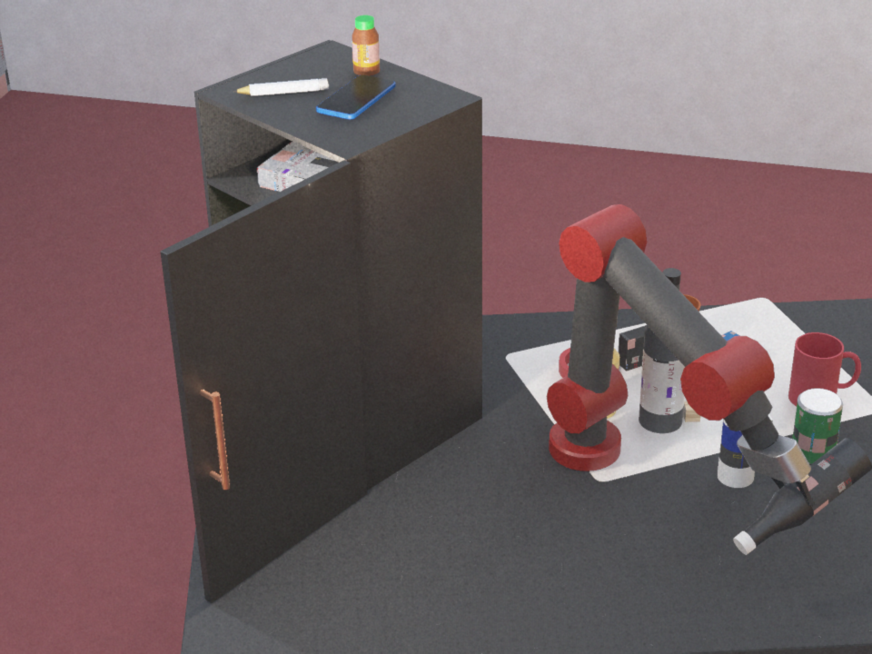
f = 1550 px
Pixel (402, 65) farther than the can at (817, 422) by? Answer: About 2.71 m
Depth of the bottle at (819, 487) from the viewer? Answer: About 2.27 m
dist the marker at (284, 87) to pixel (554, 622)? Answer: About 0.92 m
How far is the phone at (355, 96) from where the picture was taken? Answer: About 2.38 m
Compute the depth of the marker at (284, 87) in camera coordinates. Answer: About 2.41 m
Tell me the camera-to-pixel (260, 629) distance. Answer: About 2.28 m
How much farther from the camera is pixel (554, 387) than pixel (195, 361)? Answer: About 0.44 m
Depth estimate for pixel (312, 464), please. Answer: About 2.40 m
